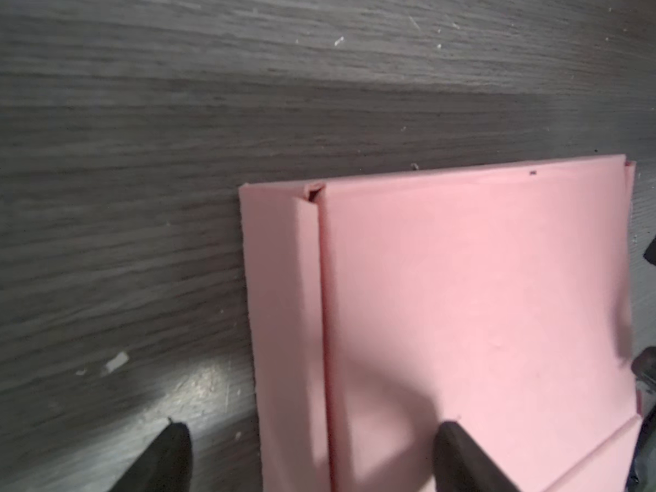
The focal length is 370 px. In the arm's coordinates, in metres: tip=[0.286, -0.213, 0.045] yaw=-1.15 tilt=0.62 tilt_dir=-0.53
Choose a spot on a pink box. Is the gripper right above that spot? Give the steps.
Pink box: at (439, 289)
Going straight down, the gripper lands at: (304, 448)
Offset right in the image: about 0.033 m
Offset up in the image: about 0.037 m
Image right, in the arm's axes = (cos(yaw), sin(yaw)) = (cos(-1.15), sin(-1.15)) = (0.408, -0.913)
Image up, in the arm's axes = (-sin(yaw), cos(yaw)) = (0.913, 0.408)
Move = offset right * image right + offset up * image up = 0.033 * (0.408, -0.913) + 0.037 * (0.913, 0.408) = (0.047, -0.015) m
Goal = tip + move = (0.286, -0.213) + (0.047, -0.015) = (0.333, -0.228) m
Distance to move = sqrt(0.047^2 + (-0.015)^2) = 0.049 m
Lined up (within 0.02 m)? 0.049 >= 0.02, so no
